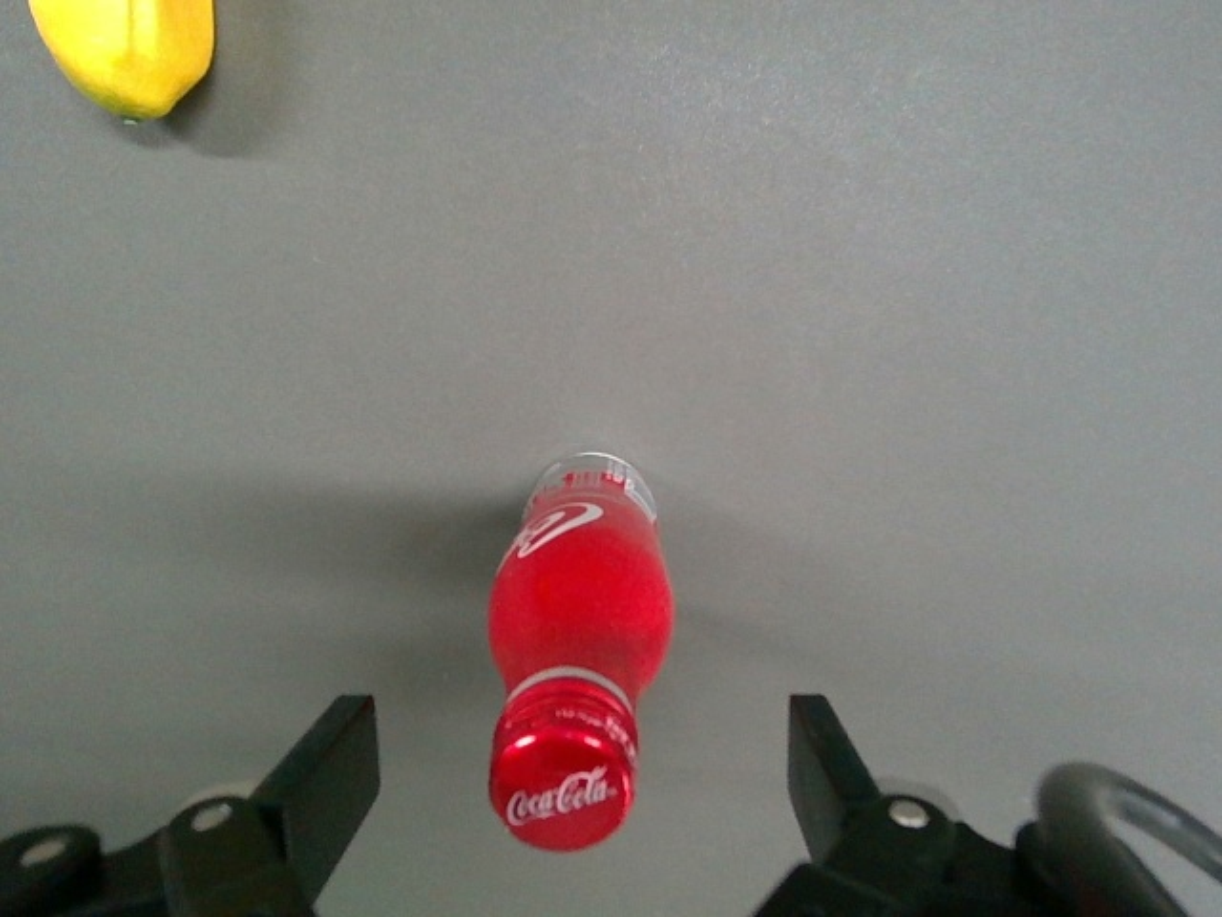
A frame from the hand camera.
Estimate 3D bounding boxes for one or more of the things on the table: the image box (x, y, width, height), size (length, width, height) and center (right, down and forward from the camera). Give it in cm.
red coca-cola bottle: [489, 453, 185, 397], [4.0, 3.6, 18.7], [-0.8, 2.8, 21.4] cm

